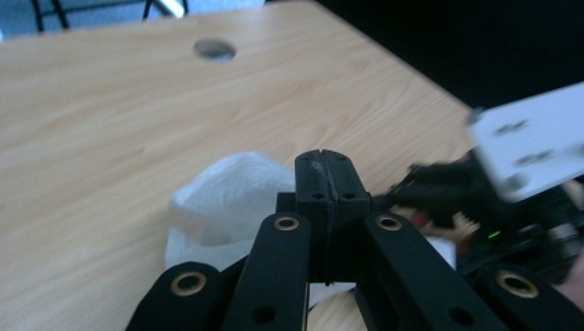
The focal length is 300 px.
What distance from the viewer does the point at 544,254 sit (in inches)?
6.10

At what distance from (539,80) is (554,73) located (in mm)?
35

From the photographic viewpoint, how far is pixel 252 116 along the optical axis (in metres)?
0.301

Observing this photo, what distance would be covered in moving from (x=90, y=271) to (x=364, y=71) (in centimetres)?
37.6

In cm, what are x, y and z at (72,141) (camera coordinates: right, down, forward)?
(-17.3, -1.9, 23.3)

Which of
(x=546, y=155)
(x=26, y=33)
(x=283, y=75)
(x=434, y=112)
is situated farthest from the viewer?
(x=26, y=33)

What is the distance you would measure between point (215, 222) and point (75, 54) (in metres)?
0.237

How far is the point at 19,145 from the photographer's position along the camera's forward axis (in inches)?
8.69

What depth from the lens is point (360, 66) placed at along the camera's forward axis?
41.8cm

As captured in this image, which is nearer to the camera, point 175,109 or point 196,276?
point 196,276

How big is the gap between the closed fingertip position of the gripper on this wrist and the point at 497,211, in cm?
13.0

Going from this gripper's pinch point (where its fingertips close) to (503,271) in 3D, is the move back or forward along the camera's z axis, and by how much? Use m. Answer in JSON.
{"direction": "back", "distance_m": 0.056}

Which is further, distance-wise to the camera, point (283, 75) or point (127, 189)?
point (283, 75)

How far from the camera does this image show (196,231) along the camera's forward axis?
0.211 meters

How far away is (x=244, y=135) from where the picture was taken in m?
0.281

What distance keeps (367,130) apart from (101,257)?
267 millimetres

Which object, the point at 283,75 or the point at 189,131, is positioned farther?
the point at 283,75

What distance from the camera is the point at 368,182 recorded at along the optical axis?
282 mm

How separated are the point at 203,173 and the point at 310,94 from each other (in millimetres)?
169

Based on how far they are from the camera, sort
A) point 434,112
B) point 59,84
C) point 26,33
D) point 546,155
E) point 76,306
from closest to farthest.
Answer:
point 546,155 < point 76,306 < point 59,84 < point 434,112 < point 26,33

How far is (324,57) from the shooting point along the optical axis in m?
0.410

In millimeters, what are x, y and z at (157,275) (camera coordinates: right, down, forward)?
(-85, 69, 187)

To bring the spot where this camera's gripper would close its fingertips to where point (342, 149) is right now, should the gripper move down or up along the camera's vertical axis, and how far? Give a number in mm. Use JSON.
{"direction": "up", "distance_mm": 24}

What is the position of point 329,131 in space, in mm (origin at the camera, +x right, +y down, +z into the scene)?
(40, -36, 314)

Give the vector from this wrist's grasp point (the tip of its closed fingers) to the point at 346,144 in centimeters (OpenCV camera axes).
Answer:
(4.6, -3.0, 19.5)

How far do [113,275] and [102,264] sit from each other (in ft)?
0.034

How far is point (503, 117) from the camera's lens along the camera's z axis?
0.537ft
